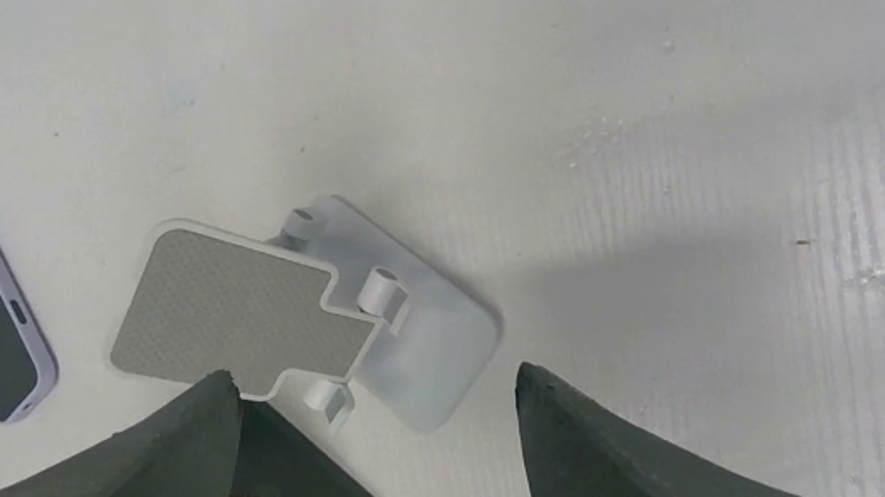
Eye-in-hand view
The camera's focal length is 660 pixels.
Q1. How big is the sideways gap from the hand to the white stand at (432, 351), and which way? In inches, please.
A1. 0.9 inches to the right.

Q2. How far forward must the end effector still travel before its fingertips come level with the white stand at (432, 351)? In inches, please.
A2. 3.4 inches.

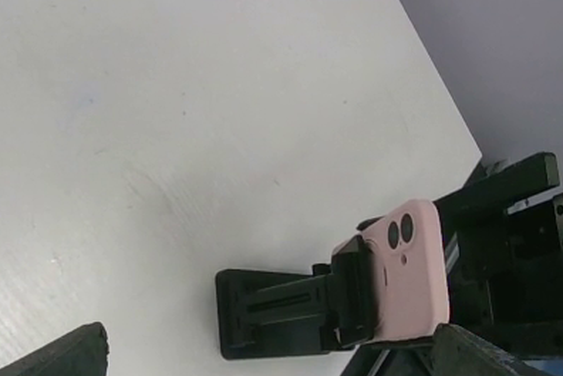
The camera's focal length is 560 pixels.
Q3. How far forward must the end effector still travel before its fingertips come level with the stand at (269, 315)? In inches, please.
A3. 5.7 inches.

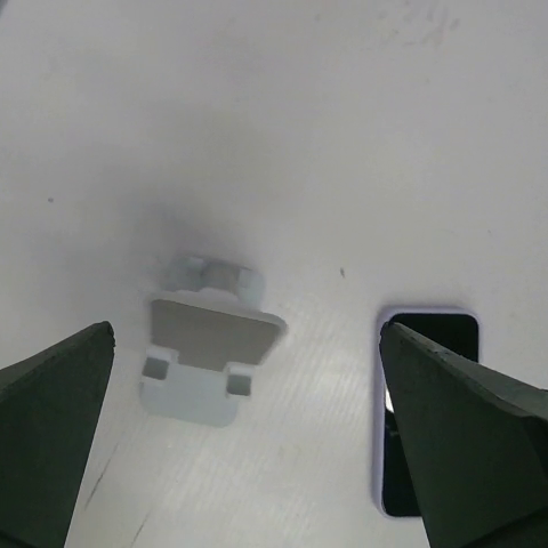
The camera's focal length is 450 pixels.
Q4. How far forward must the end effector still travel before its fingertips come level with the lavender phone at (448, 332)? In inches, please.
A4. 3.7 inches.

